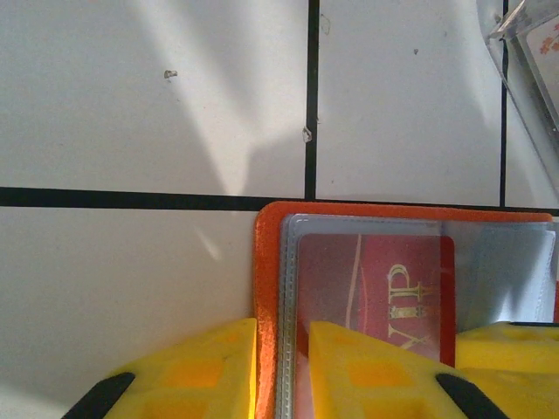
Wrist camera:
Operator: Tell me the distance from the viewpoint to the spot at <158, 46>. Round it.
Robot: About 0.08m.
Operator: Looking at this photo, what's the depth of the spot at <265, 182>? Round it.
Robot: About 0.10m.
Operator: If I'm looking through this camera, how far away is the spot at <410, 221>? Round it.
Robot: About 0.11m.
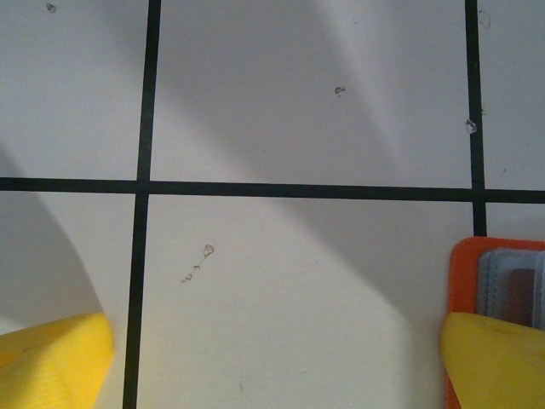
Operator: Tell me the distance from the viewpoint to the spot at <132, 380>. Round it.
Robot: About 0.09m.
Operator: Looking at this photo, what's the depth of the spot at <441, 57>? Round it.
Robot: About 0.10m.
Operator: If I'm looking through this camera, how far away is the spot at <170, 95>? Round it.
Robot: About 0.10m.
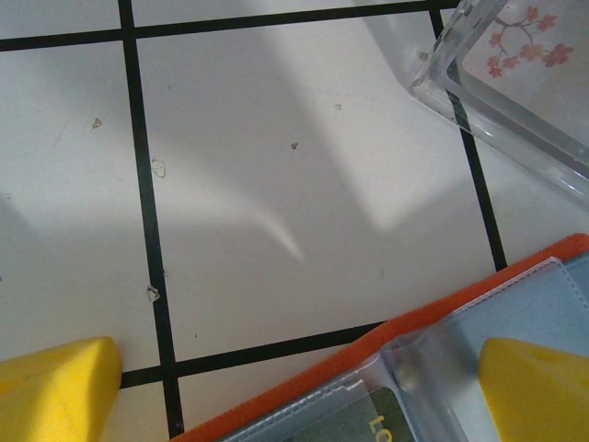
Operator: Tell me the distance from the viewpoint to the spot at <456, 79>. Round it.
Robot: About 0.11m.
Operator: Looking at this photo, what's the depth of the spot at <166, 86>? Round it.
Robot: About 0.11m.
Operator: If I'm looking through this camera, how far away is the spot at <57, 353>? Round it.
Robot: About 0.08m.
